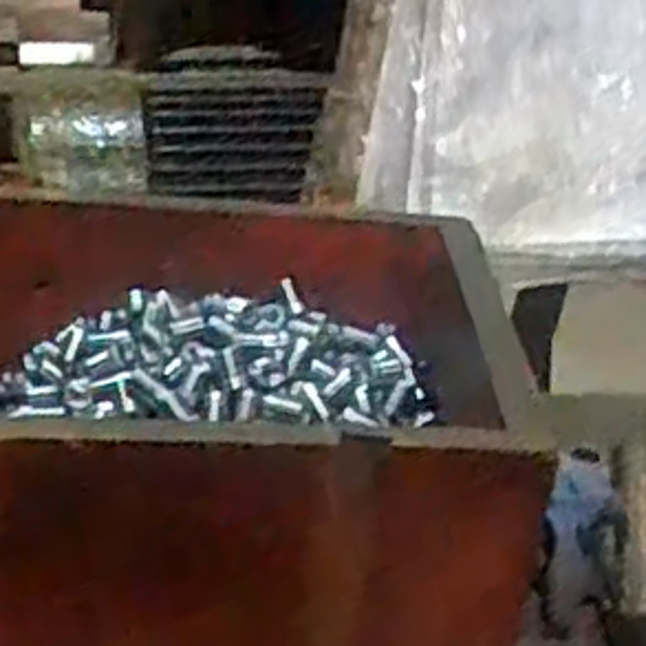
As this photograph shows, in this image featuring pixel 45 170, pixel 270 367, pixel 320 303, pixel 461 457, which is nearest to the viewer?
pixel 461 457

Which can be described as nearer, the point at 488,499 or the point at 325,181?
the point at 488,499

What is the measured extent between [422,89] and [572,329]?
28.01 inches

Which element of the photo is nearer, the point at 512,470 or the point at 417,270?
the point at 512,470

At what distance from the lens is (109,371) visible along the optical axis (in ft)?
2.298

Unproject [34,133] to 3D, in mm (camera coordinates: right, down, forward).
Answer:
(-203, -133, 892)

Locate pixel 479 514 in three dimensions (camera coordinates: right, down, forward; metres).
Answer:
(0.072, 0.088, 0.566)

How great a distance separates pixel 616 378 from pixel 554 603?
2.627 feet

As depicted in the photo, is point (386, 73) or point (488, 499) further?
point (386, 73)

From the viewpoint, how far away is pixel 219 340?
27.27 inches

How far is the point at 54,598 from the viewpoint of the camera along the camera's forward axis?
579mm

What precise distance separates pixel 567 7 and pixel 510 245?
0.155 metres

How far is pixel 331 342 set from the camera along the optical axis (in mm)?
740

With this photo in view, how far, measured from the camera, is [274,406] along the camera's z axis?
2.204 feet

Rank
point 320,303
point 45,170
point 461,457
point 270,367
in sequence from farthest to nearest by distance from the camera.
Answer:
point 45,170
point 320,303
point 270,367
point 461,457

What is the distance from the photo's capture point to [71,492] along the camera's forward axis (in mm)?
557

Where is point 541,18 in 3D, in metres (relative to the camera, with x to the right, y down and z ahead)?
(0.137, -0.191, 0.787)

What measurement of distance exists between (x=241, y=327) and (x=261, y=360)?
3.9cm

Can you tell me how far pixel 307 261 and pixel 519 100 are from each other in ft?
0.581

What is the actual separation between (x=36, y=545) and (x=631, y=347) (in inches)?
39.82

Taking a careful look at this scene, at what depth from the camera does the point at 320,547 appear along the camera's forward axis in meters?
0.568

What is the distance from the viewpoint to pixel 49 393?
0.715 m

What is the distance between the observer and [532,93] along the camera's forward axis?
2.637 ft
